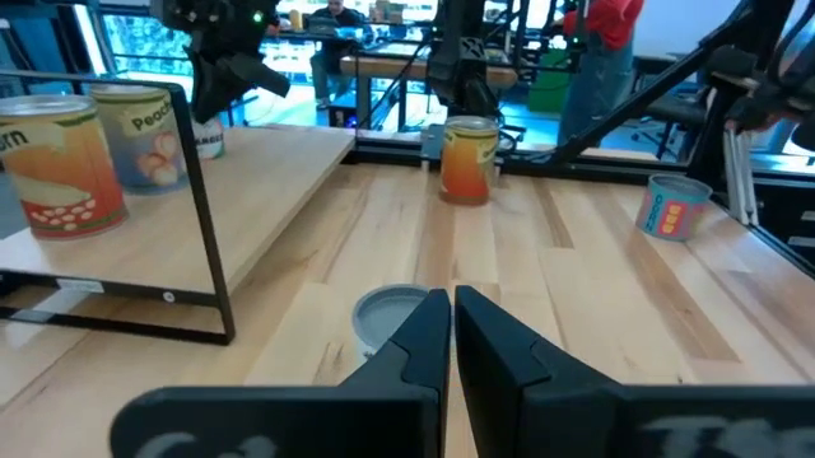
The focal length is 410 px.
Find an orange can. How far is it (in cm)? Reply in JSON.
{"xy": [471, 131], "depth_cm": 48.4}
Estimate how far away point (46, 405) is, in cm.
24.8
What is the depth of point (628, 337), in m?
0.326
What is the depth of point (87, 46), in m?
3.570
